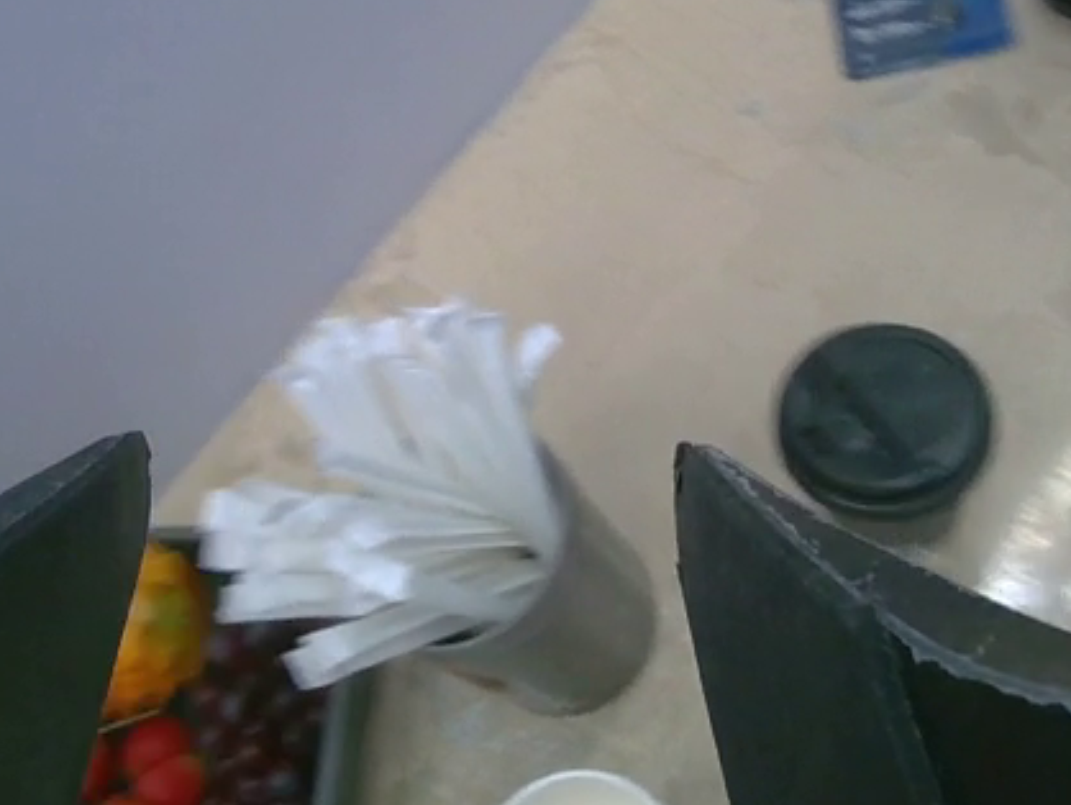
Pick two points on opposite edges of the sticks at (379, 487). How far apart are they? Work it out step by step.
Real size ~ 13.7 cm
Edge pixels: (377, 322), (382, 663)
Apparent size = sqrt((382 - 377)**2 + (663 - 322)**2) = 341 px
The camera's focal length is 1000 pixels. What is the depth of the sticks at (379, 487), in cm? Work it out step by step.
Depth = focal length * real size / apparent size = 1000 * 13.7 / 341 = 40.2 cm
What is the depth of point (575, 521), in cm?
43.3
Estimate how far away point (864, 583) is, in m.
0.090
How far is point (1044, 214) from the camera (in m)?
0.561
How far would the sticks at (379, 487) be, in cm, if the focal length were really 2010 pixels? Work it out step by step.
Depth = focal length * real size / apparent size = 2010 * 13.7 / 341 = 80.8 cm
